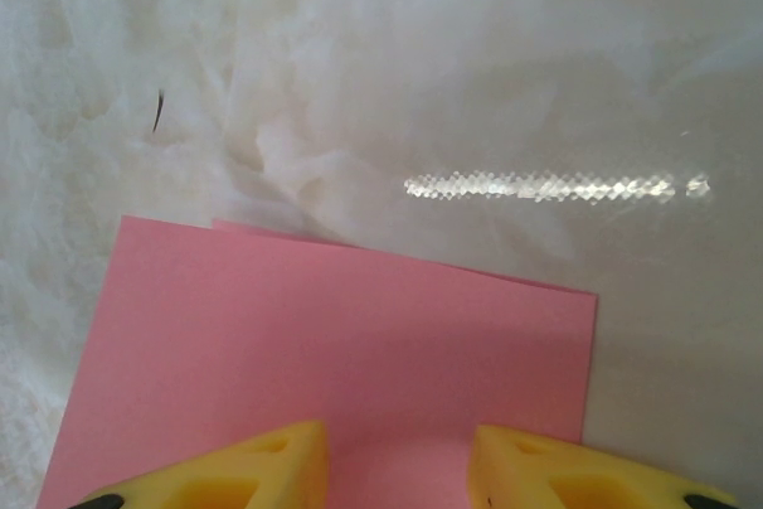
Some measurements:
left or right of the gripper, the pink paper sheet seen at (231, 335)?
(1) left
(2) right
Answer: 1
how far away is the pink paper sheet seen at (231, 335) from the camera in this shot
(1) 3 inches
(2) 4 inches
Answer: 2
Which vertical way does the arm shift, in its camera's picture, to aim straight at the pink paper sheet seen at (231, 335)?
(1) down
(2) up
Answer: 2
